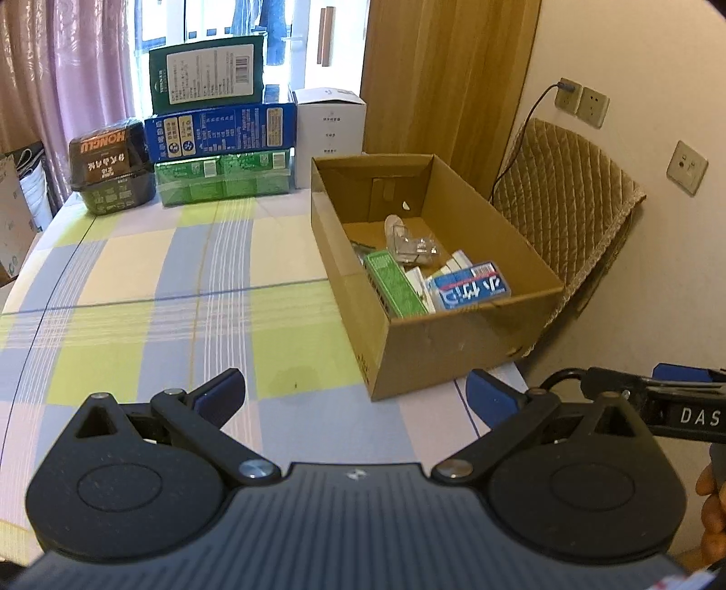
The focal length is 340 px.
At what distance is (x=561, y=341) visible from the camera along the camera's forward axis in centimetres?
83.9

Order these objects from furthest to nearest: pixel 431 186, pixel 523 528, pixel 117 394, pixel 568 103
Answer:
1. pixel 568 103
2. pixel 431 186
3. pixel 117 394
4. pixel 523 528

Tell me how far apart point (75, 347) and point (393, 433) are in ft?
1.41

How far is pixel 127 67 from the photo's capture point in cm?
99.3

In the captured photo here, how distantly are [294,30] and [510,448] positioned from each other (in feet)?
5.96

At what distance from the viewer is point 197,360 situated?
1.194 ft

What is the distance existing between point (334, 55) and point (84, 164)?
0.78 meters

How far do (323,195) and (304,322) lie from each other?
0.16 m

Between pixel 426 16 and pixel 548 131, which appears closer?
pixel 426 16

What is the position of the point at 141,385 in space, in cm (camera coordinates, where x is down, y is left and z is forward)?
(11.2, 25.0, 32.5)

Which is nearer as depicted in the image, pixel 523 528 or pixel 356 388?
pixel 523 528

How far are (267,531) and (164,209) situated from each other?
0.68 meters

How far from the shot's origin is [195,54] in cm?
40.8

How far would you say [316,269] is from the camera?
496 millimetres

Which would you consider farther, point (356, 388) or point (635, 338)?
point (635, 338)

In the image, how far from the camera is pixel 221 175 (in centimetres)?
57.2

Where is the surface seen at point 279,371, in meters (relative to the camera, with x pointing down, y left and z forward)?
(0.092, 0.087, 0.368)

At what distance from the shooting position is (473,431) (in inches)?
12.85

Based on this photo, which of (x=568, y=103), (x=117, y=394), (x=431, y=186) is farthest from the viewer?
(x=568, y=103)

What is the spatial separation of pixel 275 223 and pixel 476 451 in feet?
1.81

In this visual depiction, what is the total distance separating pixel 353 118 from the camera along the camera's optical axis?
0.58 meters

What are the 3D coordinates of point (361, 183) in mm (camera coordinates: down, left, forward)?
(-173, -8, 531)

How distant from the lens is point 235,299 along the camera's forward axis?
441 millimetres
